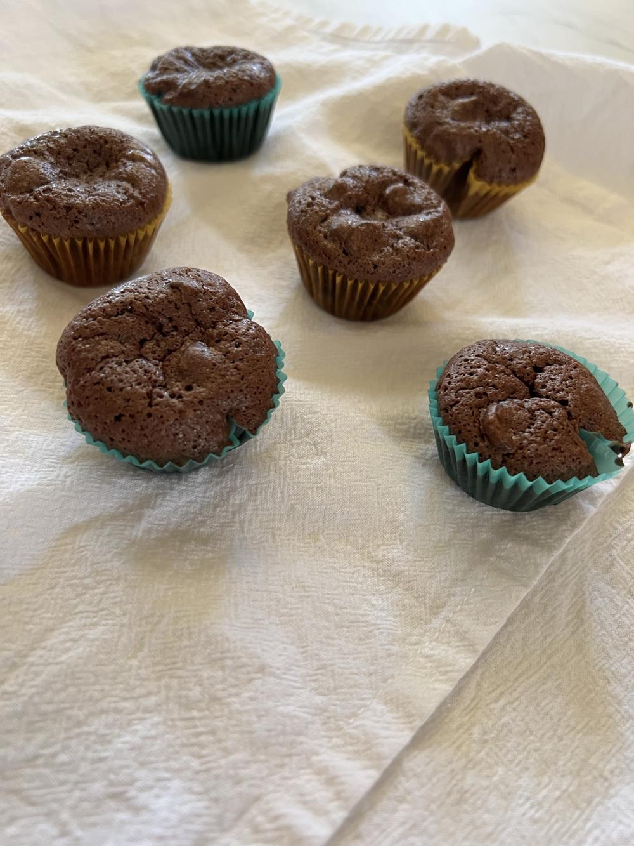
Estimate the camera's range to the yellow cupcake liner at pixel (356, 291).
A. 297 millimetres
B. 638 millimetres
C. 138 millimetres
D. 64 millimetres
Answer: A.
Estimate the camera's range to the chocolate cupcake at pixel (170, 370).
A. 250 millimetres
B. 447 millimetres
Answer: A.
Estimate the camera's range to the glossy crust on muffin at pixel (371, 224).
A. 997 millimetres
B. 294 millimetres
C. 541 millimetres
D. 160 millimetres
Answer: B.
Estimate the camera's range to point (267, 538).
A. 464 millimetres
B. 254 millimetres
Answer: B.
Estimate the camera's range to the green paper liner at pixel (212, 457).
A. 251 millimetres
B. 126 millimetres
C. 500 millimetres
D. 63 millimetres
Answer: A.
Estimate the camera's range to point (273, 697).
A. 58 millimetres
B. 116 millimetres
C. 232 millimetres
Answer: C.
